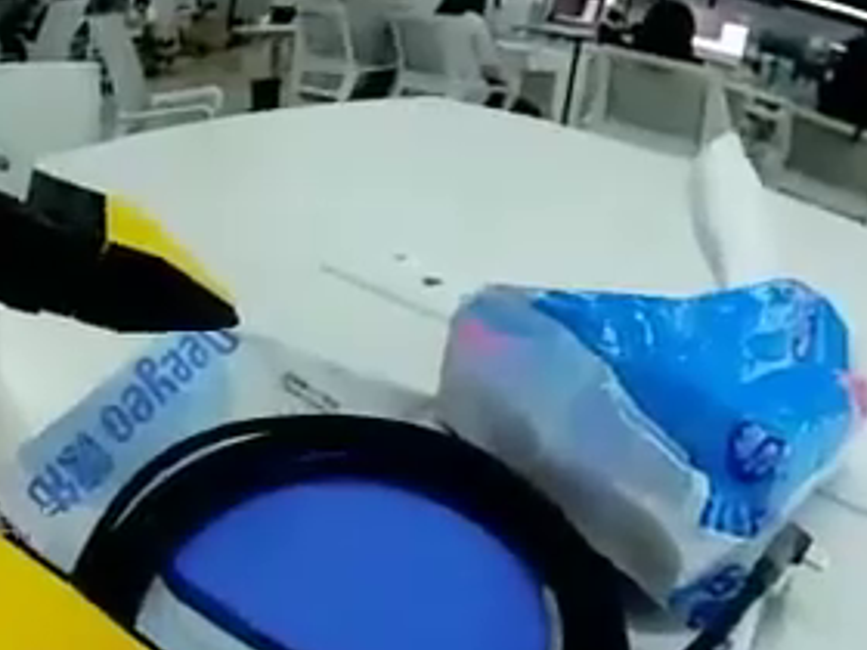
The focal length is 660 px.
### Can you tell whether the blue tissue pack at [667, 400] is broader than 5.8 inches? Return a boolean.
False

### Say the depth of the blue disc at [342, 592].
Roughly 6.0 inches.

